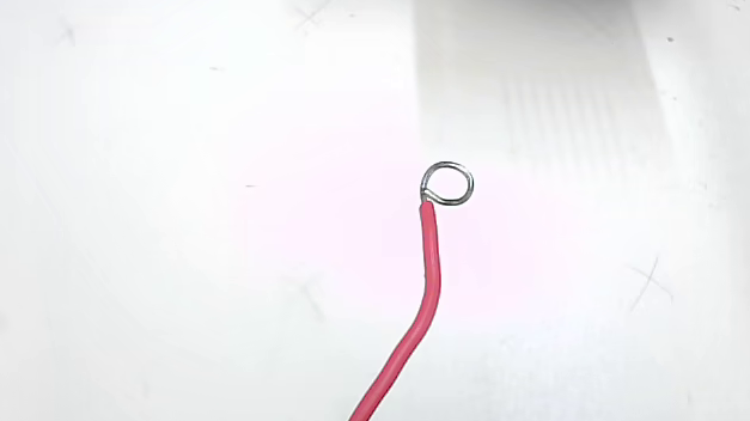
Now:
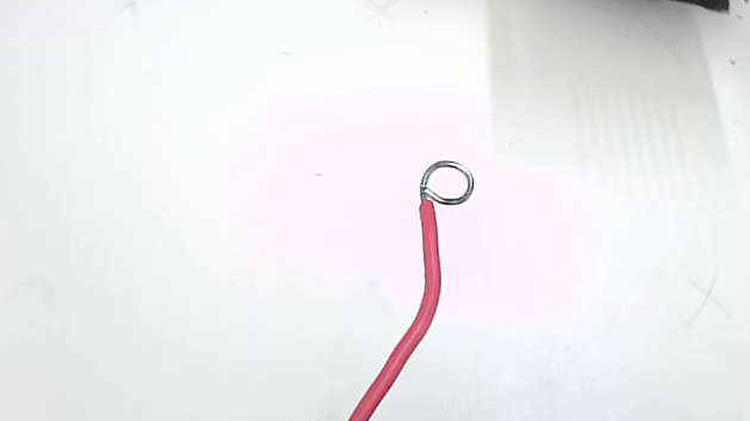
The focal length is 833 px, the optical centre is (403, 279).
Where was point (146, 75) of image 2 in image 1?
[84, 102]
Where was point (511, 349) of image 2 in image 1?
[449, 349]
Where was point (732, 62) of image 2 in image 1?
[670, 39]
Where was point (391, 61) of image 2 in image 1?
[320, 68]
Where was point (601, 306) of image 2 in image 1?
[539, 299]
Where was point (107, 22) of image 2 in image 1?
[46, 51]
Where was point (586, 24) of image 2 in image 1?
[517, 13]
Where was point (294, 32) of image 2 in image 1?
[225, 47]
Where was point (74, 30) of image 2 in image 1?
[16, 62]
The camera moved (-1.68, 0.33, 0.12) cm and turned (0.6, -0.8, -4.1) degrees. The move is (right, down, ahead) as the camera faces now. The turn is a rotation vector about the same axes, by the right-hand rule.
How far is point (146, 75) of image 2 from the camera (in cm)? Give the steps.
Match in image 1: (84, 102)
Lens distortion: too large to triangulate
Depth by eye ≈ 29.3 cm
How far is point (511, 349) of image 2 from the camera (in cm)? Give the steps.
Match in image 1: (449, 349)
Lens distortion: small
Without the rotation = (449, 349) rotated by (-0.6, 0.8, 4.1) degrees = (455, 361)
Shift in x = 455 − 511 = -56 px
Pixels from centre = 455 − 403 = 52 px
Depth = (focal length × move right − pixels from centre × move ahead) ÷ shift = (833 × (-1.68) − 52 × 0.12) ÷ (-56) = (-1399.44 − 6.24) ÷ (-56) = -1405.68 ÷ (-56) = 25.1 cm
